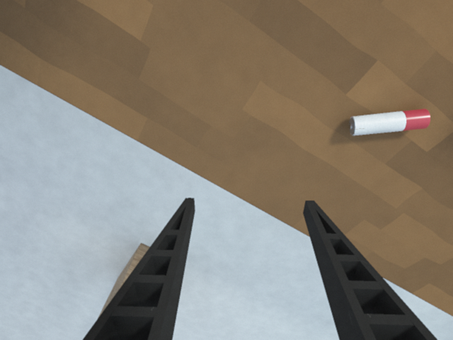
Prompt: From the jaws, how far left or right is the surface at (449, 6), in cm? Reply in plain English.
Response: 12.1 cm right, roughly.

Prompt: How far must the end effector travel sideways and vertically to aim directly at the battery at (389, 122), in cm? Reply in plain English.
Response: It needs 10.2 cm right and 2.6 cm up.

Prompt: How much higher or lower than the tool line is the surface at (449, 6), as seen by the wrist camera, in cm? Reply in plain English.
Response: A correction of 9.6 cm up.

